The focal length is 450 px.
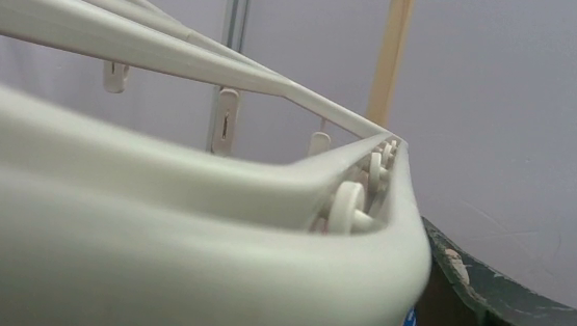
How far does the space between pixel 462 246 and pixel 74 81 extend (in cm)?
62.2

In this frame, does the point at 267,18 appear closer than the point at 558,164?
No

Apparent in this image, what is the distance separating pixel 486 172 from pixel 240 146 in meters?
0.434

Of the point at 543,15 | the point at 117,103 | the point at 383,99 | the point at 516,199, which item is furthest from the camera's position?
the point at 516,199

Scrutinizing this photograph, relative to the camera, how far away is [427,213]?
75.6 cm

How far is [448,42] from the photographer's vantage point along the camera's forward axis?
27.64 inches

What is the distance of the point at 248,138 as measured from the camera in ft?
2.724

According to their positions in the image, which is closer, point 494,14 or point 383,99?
point 383,99

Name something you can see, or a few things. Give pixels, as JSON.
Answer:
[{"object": "hanger", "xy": [104, 262]}]

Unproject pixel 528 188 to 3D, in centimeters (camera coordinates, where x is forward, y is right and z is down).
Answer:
(69.9, 39.7, 4.2)

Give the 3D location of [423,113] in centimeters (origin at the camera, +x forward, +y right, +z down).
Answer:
(73.2, 22.6, -8.3)

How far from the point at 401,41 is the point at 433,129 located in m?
0.263

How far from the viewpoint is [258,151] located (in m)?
0.831

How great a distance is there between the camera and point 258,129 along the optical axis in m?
0.823

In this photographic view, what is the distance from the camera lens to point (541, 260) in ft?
2.335

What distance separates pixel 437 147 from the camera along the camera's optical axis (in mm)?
734

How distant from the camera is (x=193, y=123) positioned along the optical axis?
704 mm

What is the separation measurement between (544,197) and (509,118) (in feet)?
0.473
